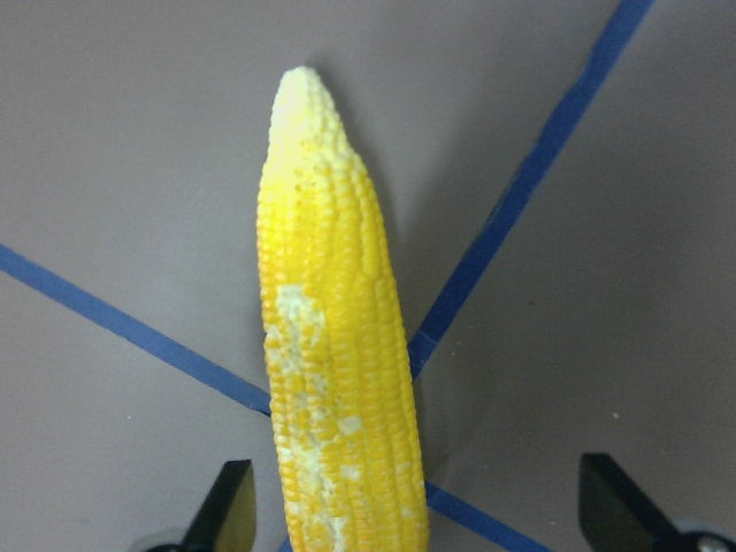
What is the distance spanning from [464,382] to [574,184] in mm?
88

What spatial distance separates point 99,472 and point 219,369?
0.07 m

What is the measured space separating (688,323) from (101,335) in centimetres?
23.5

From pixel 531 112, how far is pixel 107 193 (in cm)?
16.5

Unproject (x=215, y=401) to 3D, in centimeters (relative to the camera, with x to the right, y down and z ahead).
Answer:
(-6.5, 5.2, 22.3)

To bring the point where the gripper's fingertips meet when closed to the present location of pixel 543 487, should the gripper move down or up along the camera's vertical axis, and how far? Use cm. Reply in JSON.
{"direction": "down", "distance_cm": 3.0}

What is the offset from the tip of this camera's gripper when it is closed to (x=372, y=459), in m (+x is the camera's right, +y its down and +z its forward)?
(-0.012, 0.002, 0.014)

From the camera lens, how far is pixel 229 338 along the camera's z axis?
8.56 inches

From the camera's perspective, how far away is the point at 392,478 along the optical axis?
178 mm

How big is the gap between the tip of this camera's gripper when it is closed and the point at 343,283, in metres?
0.06

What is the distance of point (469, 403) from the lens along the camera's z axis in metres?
0.22

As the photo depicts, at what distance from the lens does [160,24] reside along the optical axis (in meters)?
0.20

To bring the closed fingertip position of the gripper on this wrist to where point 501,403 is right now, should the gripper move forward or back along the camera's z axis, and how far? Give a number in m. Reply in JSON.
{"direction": "forward", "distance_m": 0.058}

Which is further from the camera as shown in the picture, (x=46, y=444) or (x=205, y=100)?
(x=46, y=444)

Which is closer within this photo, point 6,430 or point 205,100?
point 205,100

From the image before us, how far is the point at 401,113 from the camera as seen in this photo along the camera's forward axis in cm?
19.8

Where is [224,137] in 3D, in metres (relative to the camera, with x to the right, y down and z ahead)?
(-0.055, -0.053, 0.202)

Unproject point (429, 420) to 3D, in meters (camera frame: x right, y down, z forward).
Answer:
(0.024, 0.059, 0.220)

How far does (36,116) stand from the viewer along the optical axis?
0.666ft

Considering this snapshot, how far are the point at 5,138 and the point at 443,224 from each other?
0.17 meters

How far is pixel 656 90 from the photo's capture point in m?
0.19

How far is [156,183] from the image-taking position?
207 millimetres

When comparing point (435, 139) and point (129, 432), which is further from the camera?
point (129, 432)

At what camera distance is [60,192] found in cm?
20.9

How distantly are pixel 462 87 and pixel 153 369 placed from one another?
6.54 inches
